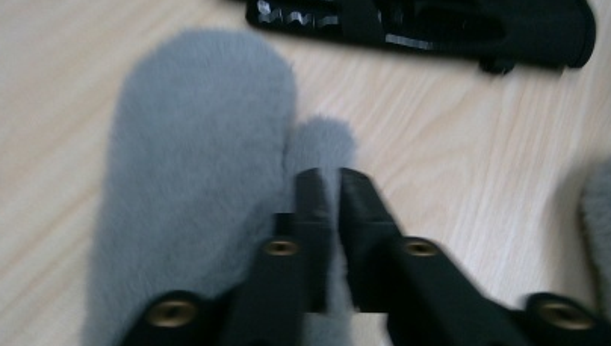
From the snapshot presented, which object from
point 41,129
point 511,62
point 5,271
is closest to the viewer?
point 5,271

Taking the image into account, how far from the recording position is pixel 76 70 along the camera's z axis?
178mm

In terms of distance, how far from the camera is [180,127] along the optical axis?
161 mm

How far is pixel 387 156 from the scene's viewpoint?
0.538ft

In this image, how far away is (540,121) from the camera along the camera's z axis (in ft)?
0.583

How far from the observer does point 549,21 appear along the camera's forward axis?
0.601 feet

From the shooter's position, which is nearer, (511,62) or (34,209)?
(34,209)

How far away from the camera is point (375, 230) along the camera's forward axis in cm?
7.9

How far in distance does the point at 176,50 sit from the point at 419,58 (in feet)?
0.460

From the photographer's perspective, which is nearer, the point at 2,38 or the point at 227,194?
the point at 227,194

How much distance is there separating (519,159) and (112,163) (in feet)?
0.657

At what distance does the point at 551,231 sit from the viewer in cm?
15.1

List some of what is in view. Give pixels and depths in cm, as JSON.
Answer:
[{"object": "mitten", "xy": [200, 176], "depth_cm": 14.5}]

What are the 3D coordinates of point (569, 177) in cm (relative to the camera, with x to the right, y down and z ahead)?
(13.1, 0.2, 16.4)

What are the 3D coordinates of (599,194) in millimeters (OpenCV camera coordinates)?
(134, 10, 150)

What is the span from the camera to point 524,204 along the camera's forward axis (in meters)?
0.156

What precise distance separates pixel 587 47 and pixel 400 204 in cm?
13.8

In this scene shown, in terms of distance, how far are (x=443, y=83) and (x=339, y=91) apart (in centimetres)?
6.0
